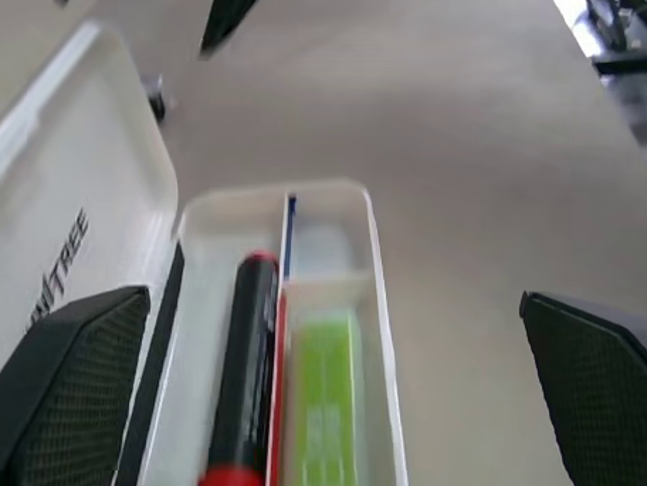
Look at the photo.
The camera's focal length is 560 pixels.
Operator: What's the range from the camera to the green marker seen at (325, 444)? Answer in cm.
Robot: 15
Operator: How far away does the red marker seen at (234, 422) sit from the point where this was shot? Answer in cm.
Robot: 15
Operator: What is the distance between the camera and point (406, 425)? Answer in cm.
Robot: 17
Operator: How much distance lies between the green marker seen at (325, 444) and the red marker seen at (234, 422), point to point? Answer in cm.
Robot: 3
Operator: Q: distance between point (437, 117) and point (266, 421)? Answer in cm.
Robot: 19
